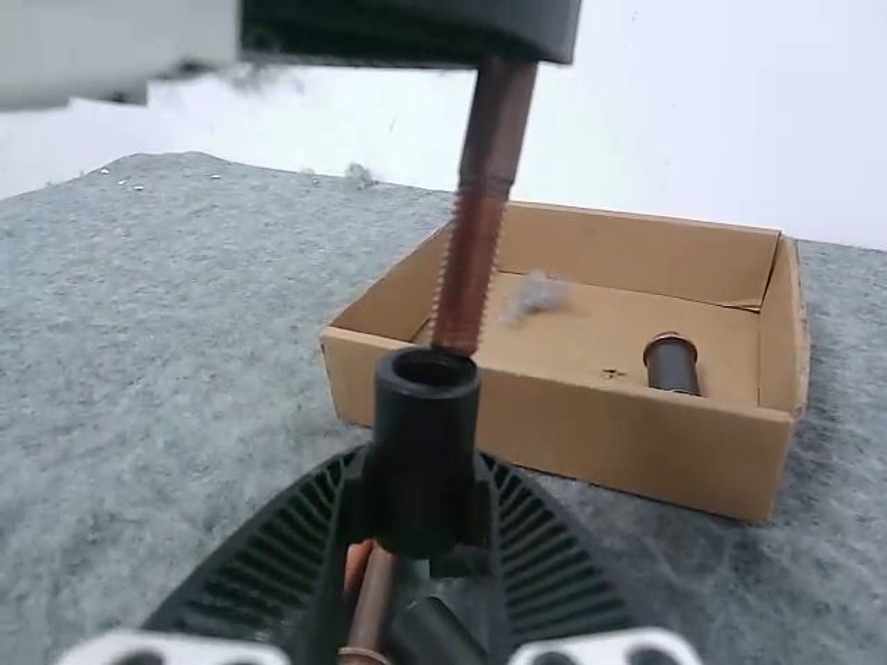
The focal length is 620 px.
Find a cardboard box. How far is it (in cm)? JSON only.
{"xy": [571, 409], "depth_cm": 19.2}
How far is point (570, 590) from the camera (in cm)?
8.2
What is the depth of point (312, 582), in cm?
8.5
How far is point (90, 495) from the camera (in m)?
0.214
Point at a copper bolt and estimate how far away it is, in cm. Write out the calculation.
Position in the image: (503, 90)
Opposite edges: (451, 351), (509, 61)
Size in pixels = √((509 − 451)² + (351 − 61)²) = 296 px
Actual size ≈ 5.0 cm
Distance from the camera = focal length × actual size ÷ size in pixels = 620 × 5.0 ÷ 296 = 10.5 cm
